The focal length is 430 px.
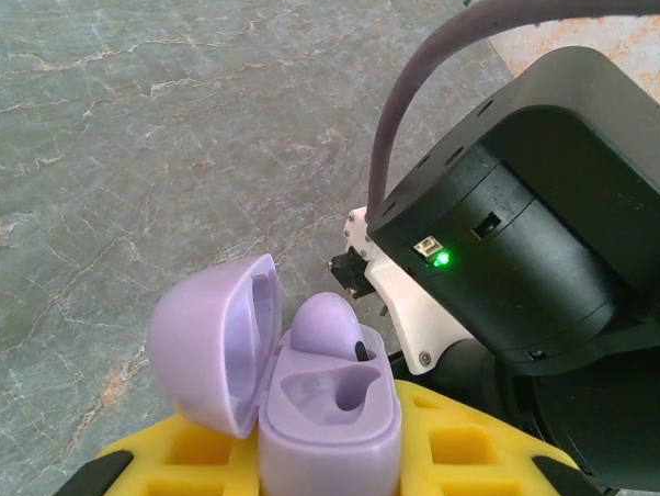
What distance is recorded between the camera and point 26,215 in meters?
0.235

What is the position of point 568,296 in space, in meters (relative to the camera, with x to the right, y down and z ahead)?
(0.055, 0.011, 0.100)

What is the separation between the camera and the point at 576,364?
10.8 centimetres

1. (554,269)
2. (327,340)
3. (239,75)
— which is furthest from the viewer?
(239,75)

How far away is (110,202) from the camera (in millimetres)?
259

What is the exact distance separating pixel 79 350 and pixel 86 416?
0.108ft

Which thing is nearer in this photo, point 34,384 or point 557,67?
point 557,67

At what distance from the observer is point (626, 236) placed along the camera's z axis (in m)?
0.089

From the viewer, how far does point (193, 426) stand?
0.227ft

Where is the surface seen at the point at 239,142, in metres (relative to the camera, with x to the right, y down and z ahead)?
(-0.068, -0.080, 0.323)

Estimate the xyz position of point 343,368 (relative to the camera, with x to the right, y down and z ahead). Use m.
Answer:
(0.002, 0.020, 0.071)

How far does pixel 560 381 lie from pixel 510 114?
0.086 m

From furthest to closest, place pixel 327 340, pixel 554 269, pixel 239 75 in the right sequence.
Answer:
pixel 239 75 → pixel 554 269 → pixel 327 340

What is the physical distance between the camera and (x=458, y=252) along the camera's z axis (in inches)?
4.08

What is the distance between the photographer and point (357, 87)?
414 millimetres

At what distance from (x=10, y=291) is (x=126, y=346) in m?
0.064

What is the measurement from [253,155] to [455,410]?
27.9 cm

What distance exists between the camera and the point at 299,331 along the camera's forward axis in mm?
79

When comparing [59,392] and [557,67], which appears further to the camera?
[59,392]

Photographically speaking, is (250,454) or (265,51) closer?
(250,454)

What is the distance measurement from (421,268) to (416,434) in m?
0.051

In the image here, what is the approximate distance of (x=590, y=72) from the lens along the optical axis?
0.090m

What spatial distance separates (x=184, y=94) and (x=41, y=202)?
0.426 ft
